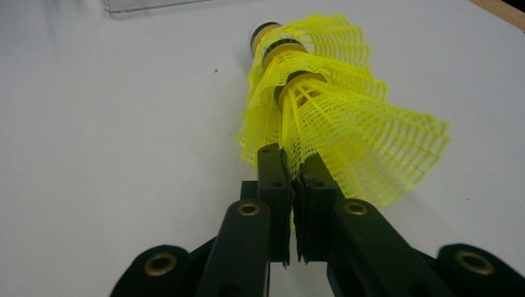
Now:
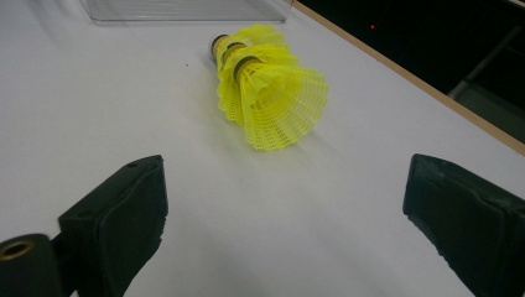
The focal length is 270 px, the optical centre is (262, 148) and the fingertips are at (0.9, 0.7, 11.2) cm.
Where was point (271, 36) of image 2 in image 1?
[342, 31]
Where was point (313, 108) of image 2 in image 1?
[409, 163]
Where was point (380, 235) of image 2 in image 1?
out of view
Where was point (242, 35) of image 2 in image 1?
[297, 26]
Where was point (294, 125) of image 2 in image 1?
[368, 184]
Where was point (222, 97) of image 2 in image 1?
[251, 134]
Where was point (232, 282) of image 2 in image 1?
out of view
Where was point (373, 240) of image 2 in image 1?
out of view
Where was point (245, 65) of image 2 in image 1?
[294, 82]
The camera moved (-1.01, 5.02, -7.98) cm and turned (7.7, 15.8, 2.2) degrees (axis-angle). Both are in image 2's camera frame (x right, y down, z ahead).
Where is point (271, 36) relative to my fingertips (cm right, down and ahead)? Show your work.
Match in image 1: (342, 31)
Lens distortion: small
With the camera's turn undone = (342, 31) rotated by (-7.7, -15.8, -2.2) degrees = (260, 74)
Shift in y = 74 − 36 = 38 px
Pixels from centre = 74 − 148 = -74 px
Depth = (focal length × move down − pixels from centre × move ahead) ÷ shift = (270 × 5.02 − (-74) × (-7.98)) ÷ 38 = (1355.4 − 590.52) ÷ 38 = 764.88 ÷ 38 = 20.1 cm
Right of the camera = (x − centre x) × depth ÷ focal length = (271 − 262) × 20.1 ÷ 270 = 0.7 cm
Down from the camera = (y − centre y) × depth ÷ focal length = (36 − 148) × 20.1 ÷ 270 = -8.3 cm
Offset = (right, down, depth) − fingertips = (0.7, -8.3, 20.1) − (0.9, 0.7, 11.2) = (-0.2, -9.0, 8.9) cm
Is that point where the fingertips would close? no
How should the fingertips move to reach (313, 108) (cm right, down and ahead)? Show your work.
Match in image 1: (409, 163)
Lens distortion: small
With the camera's turn undone = (409, 163) rotated by (-7.7, -15.8, -2.2) degrees = (326, 193)
Shift in y = 193 − 108 = 85 px
Pixels from centre = 193 − 148 = 45 px
Depth = (focal length × move down − pixels from centre × move ahead) ÷ shift = (270 × 5.02 − 45 × (-7.98)) ÷ 85 = (1355.4 − (-359.1)) ÷ 85 = 1714.5 ÷ 85 = 20.2 cm
Right of the camera = (x − centre x) × depth ÷ focal length = (313 − 262) × 20.2 ÷ 270 = 3.8 cm
Down from the camera = (y − centre y) × depth ÷ focal length = (108 − 148) × 20.2 ÷ 270 = -3.0 cm
Offset = (right, down, depth) − fingertips = (3.8, -3.0, 20.2) − (0.9, 0.7, 11.2) = (2.9, -3.7, 9.0) cm
Is that point where the fingertips would close? no
